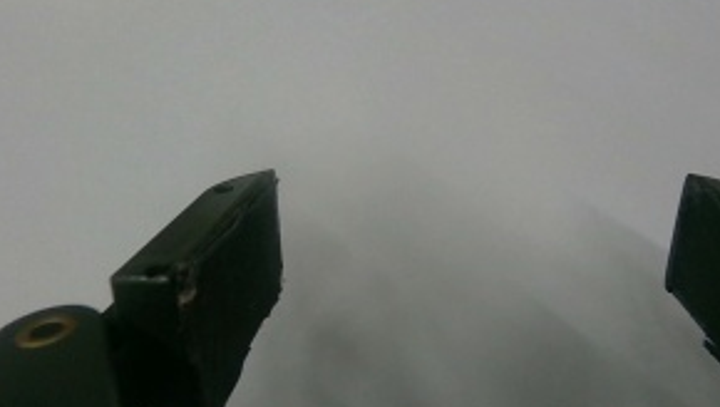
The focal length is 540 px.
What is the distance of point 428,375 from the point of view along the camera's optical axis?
0.124 m

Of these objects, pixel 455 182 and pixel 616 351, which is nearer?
pixel 616 351

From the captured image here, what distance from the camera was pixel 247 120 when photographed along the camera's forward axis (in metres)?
0.168

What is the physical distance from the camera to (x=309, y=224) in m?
0.147

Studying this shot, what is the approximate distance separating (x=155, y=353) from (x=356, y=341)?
6.5 cm

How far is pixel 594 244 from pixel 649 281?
0.017m

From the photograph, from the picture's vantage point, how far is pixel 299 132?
165 mm

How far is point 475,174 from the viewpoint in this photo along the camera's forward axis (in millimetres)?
155

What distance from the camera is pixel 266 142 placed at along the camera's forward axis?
0.536 feet

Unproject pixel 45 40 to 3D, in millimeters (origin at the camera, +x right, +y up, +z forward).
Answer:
(-101, 53, 184)

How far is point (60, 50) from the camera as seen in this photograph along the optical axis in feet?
0.599

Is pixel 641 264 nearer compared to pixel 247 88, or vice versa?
pixel 641 264

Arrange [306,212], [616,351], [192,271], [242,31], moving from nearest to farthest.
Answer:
1. [192,271]
2. [616,351]
3. [306,212]
4. [242,31]

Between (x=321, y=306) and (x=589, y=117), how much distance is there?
104 mm

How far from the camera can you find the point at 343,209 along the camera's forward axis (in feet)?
0.491

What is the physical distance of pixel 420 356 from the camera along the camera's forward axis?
0.416ft

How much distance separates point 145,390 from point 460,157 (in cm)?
11.0

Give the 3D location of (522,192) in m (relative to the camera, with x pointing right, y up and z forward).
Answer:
(0.047, 0.003, 0.151)

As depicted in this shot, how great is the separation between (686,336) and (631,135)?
0.066 m

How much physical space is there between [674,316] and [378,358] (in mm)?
75

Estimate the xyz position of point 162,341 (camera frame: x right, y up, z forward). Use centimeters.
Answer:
(-2.4, -1.7, 7.0)

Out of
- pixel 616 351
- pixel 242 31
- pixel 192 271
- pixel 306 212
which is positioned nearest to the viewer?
pixel 192 271

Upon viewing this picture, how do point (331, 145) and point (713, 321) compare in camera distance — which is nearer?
point (713, 321)
